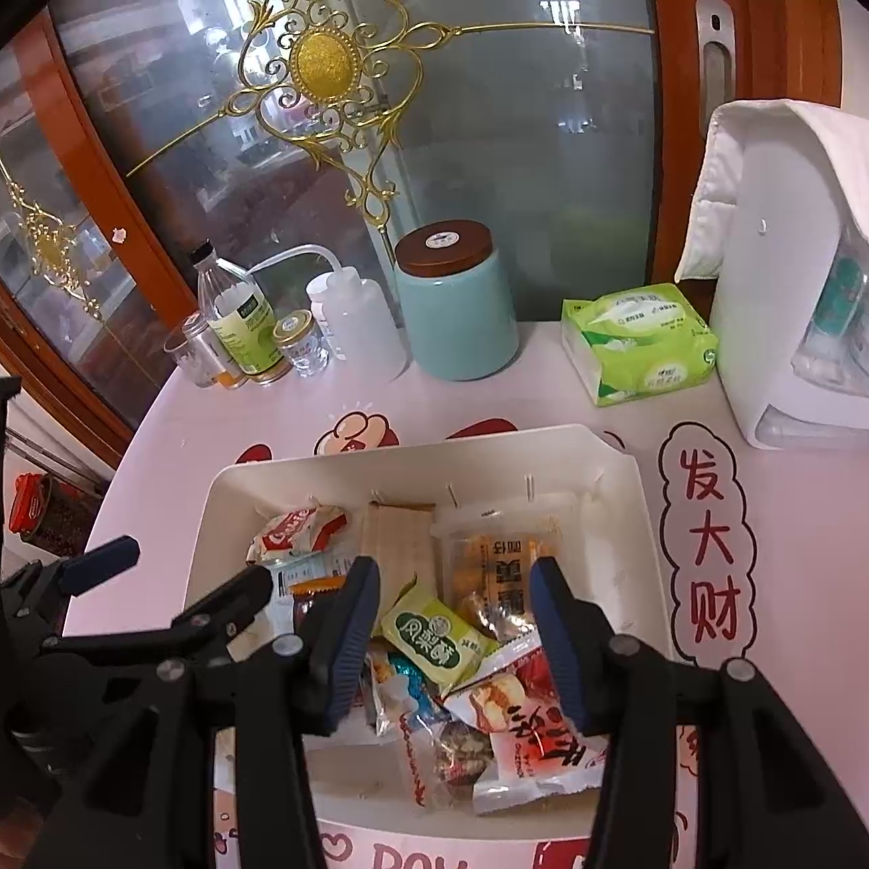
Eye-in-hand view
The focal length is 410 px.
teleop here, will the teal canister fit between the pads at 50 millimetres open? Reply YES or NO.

NO

